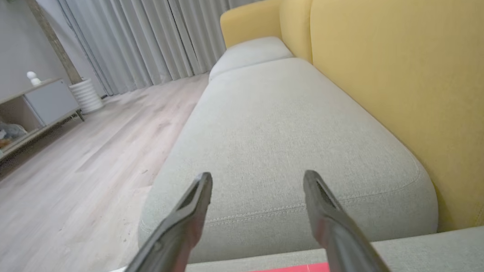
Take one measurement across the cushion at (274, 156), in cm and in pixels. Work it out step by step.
True size ≈ 52.1 cm
Edges: (160, 171), (398, 141)
Size in the image = √((398 - 160)² + (171 - 141)²) = 240 px
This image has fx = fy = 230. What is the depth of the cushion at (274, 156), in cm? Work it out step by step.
Depth = focal length · true size / size in the image = 230 · 52.1 / 240 = 49.9 cm
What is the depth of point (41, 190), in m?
1.36
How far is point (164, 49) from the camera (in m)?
3.11
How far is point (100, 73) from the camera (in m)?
3.23
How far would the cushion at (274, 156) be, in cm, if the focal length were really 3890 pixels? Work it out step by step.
Depth = focal length · true size / size in the image = 3890 · 52.1 / 240 = 844.5 cm
